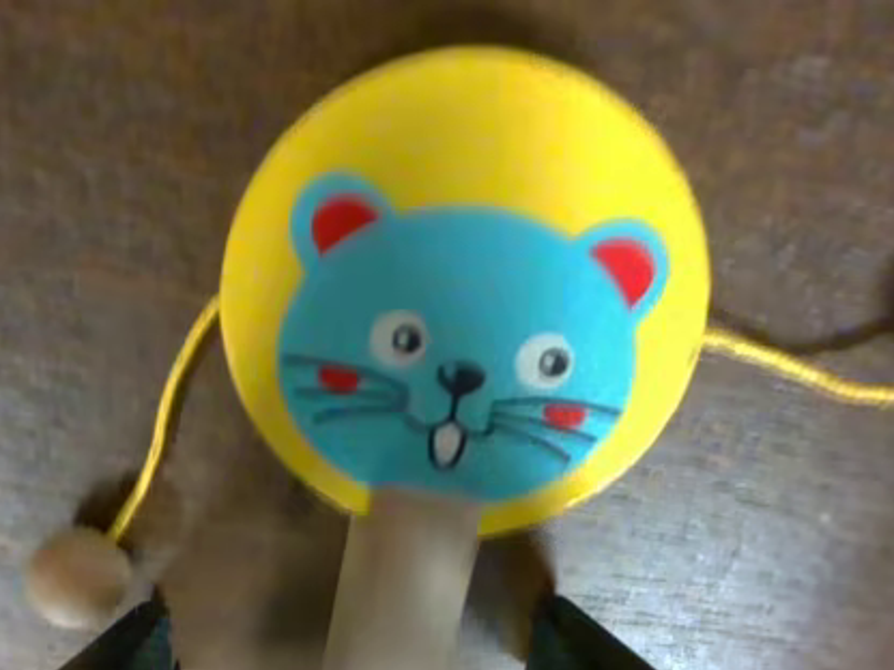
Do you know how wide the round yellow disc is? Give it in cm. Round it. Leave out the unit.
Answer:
5
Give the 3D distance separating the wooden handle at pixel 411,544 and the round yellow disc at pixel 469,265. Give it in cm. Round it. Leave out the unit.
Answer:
3
